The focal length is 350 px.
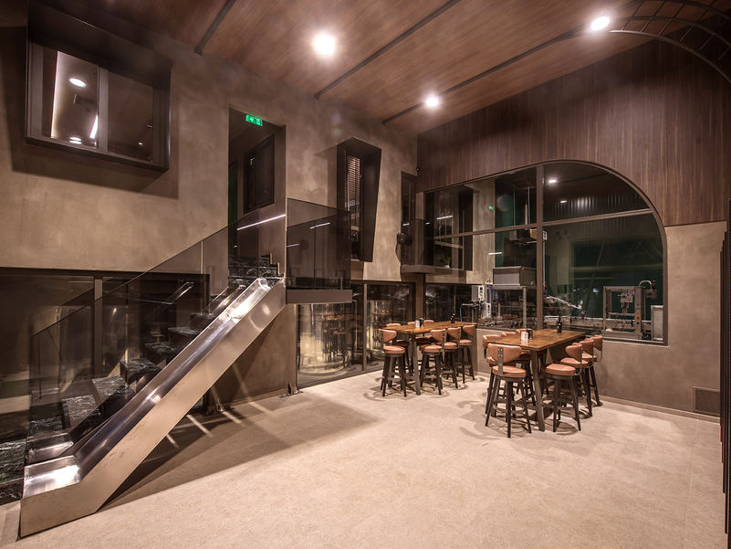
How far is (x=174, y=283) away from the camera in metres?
3.78

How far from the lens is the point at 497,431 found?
412 centimetres

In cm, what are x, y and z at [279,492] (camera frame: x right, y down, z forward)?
(-69, 177, 287)

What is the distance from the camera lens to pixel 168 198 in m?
4.61

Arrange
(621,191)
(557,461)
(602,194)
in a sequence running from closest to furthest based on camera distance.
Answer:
1. (557,461)
2. (621,191)
3. (602,194)

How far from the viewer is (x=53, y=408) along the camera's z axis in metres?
2.88

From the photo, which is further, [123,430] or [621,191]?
[621,191]

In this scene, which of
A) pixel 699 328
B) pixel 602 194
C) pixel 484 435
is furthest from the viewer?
pixel 602 194

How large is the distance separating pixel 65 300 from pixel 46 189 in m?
1.21

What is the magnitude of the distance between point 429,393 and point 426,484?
9.14 ft

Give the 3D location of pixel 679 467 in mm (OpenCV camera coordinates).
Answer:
(2946, 1808, 3308)

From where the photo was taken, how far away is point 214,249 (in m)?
4.20

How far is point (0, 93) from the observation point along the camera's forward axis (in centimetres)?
356

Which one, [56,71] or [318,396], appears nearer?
[56,71]

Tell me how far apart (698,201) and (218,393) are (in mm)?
7039

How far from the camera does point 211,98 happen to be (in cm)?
509

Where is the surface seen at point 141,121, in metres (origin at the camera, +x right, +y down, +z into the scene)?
(-2.76, -1.89, 4.38)

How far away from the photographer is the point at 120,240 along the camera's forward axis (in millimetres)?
4235

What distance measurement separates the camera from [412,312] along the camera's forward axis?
27.2ft

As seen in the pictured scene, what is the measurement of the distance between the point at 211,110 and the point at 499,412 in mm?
5785

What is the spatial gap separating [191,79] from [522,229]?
598 centimetres

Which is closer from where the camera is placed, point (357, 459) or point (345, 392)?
point (357, 459)

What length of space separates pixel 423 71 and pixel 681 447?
6.03 metres
